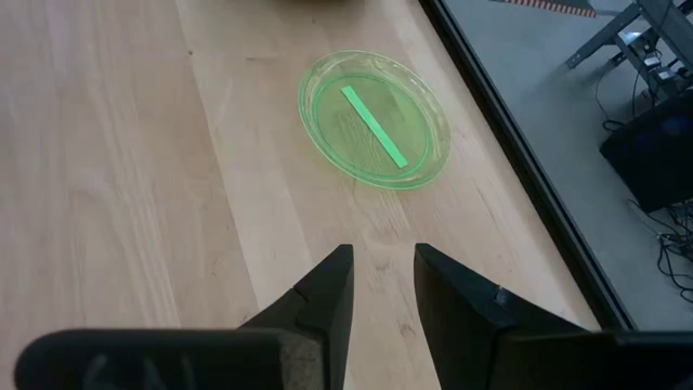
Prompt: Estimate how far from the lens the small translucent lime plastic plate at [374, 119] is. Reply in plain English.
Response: The small translucent lime plastic plate at [374, 119] has a depth from the camera of 34.2cm.

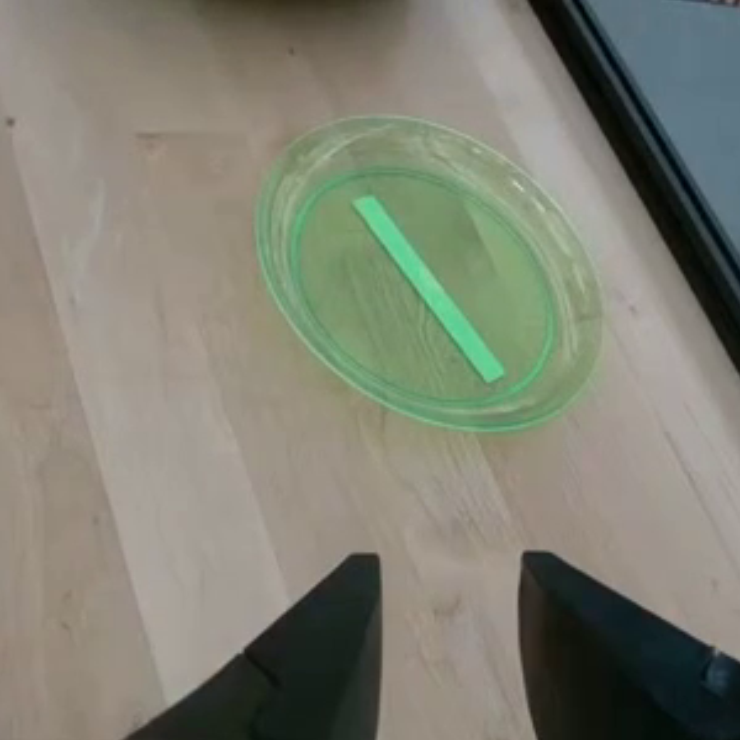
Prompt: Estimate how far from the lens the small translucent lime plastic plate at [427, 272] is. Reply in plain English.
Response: The small translucent lime plastic plate at [427, 272] has a depth from the camera of 34.2cm.

